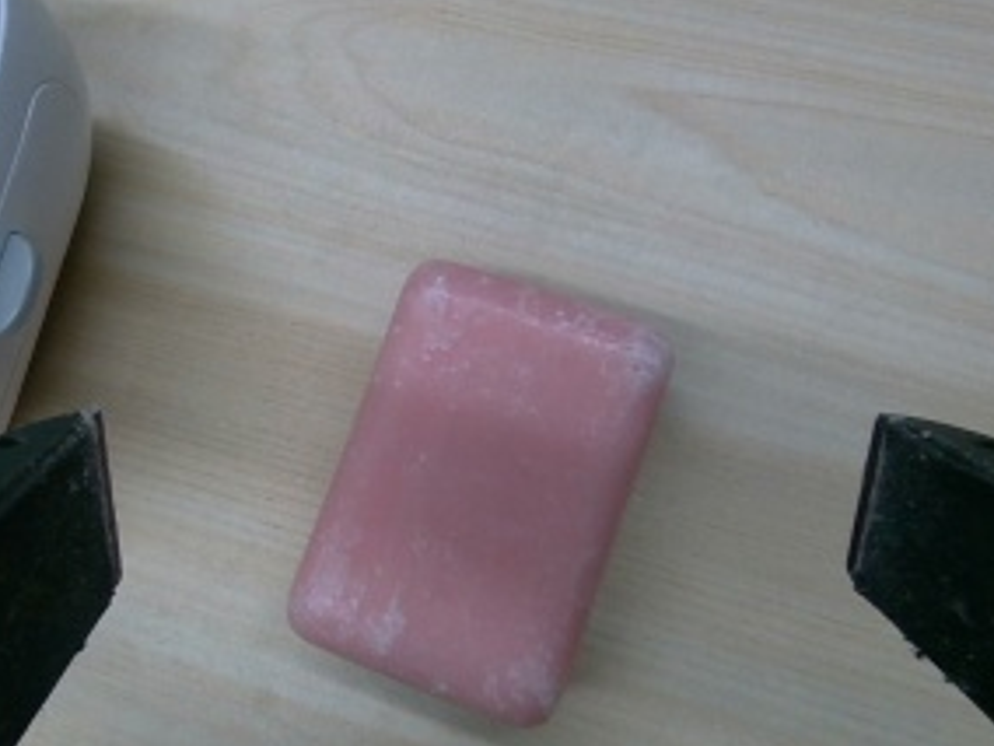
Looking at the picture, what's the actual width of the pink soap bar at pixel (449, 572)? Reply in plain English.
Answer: Somewhere near 4.9 centimeters.
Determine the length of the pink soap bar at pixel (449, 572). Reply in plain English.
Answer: close to 7.4 centimeters
